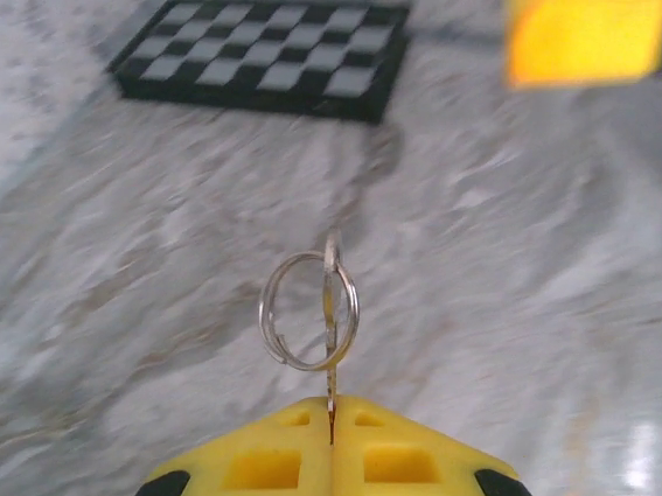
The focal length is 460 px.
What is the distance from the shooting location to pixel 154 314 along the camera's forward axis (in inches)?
15.95

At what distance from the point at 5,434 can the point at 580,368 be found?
17.68 inches

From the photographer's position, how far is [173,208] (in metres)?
0.477

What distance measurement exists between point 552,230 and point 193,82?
42.0 cm

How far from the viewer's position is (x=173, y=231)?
1.505 ft

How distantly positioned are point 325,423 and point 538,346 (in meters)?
0.317

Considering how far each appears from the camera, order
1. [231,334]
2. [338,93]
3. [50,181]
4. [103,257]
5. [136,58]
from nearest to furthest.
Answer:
[231,334]
[103,257]
[338,93]
[50,181]
[136,58]

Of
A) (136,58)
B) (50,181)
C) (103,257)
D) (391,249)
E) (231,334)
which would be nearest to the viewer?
(231,334)

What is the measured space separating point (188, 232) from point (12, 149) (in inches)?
11.46

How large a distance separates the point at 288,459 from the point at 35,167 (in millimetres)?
604

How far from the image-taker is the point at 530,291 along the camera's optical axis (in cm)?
37.5

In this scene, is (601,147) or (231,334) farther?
(601,147)

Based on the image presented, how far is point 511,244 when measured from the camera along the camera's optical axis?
1.323 feet

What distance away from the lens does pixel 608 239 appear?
1.291ft

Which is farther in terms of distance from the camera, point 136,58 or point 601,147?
point 136,58

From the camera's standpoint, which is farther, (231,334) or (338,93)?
(338,93)

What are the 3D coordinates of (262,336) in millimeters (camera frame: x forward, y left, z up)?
(379, 57, -74)

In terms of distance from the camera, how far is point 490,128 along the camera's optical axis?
48.7 cm

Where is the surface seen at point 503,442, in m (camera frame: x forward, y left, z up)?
(0.312, -0.118, -0.134)

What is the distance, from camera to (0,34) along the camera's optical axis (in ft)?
1.685

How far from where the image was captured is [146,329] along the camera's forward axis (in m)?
0.397

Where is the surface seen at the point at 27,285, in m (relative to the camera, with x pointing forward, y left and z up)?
(0.442, 0.299, -0.037)

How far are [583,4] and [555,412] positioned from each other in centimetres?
29.5
